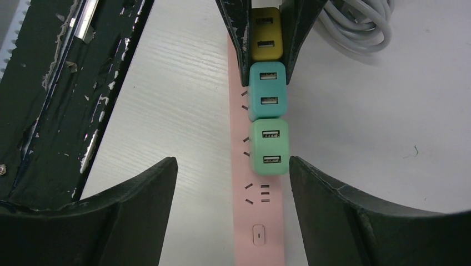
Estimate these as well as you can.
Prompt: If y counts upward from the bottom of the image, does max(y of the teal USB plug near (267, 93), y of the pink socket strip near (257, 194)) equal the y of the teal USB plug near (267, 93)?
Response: yes

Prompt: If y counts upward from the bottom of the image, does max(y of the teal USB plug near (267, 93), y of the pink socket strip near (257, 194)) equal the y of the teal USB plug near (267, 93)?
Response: yes

